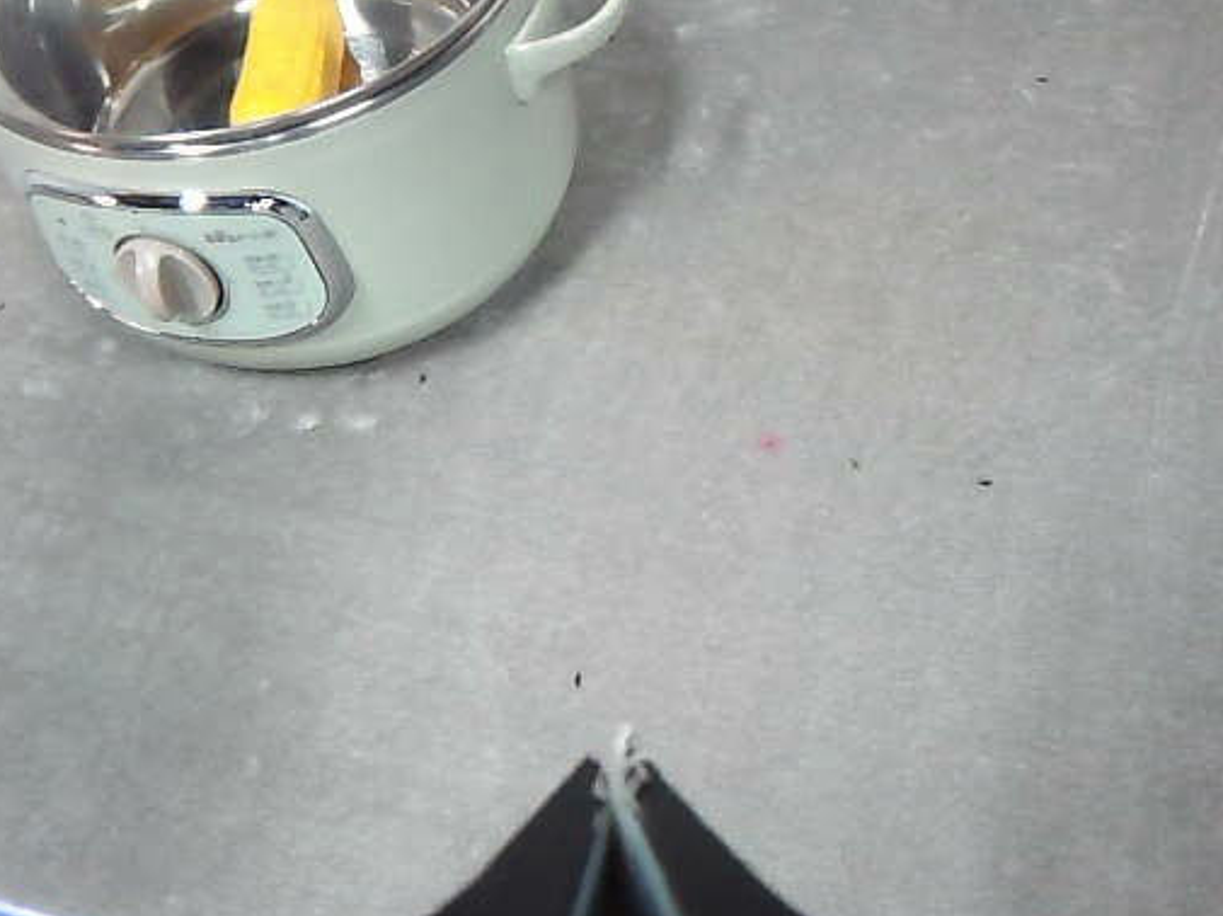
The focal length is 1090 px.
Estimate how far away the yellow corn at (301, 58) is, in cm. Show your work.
Actual span: about 5.0 cm
Edges: (245, 58), (349, 58)
Span in the image = 349 - 245 = 104 px
Distance = focal length * actual span / span in the image = 1090 * 5.0 / 104 = 52.4 cm
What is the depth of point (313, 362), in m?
0.47
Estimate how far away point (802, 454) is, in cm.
46.0
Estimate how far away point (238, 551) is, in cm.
45.4
